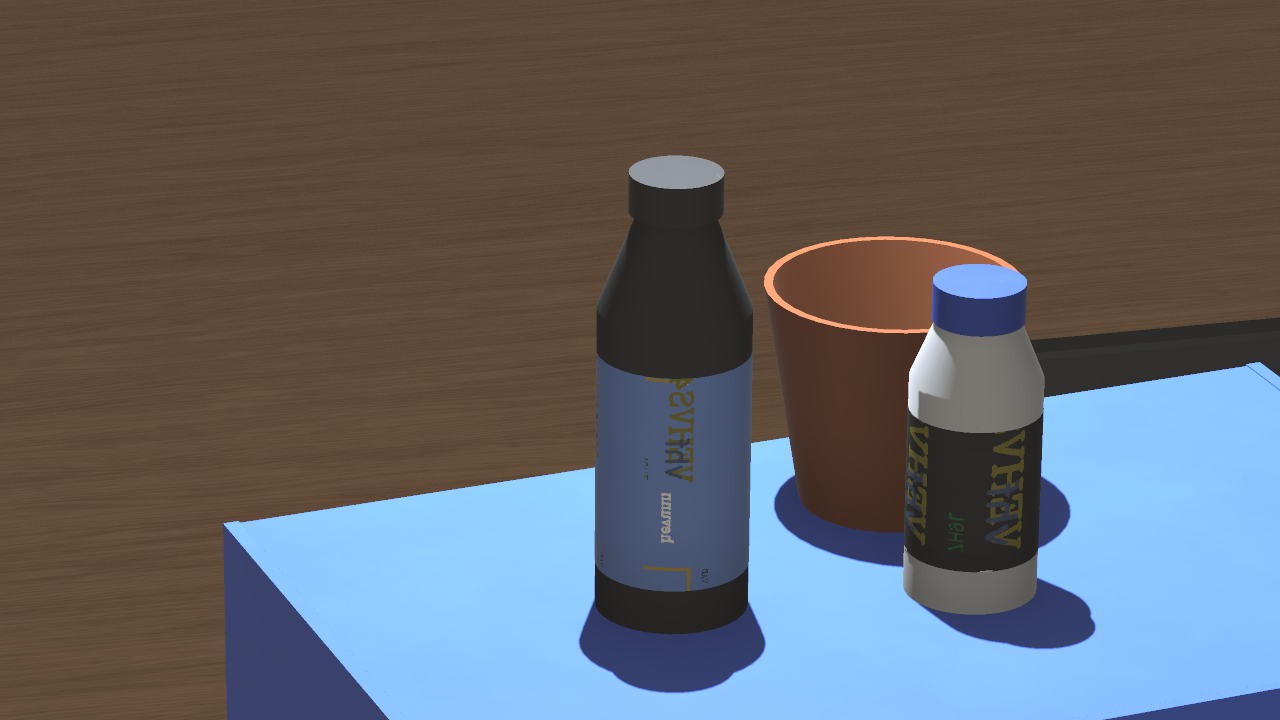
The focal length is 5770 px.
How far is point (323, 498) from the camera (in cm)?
519.2
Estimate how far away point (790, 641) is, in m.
1.834
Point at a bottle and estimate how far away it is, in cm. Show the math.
Location: (974, 448)
Endpoints: (967, 613), (981, 264)
Size in pixels = sqrt((981 - 967)^2 + (613 - 264)^2) = 349 px
Actual size ≈ 11.3 cm
Depth = focal length * actual size / size in pixels = 5770 * 11.3 / 349 = 186.8 cm
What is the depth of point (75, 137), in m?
6.054
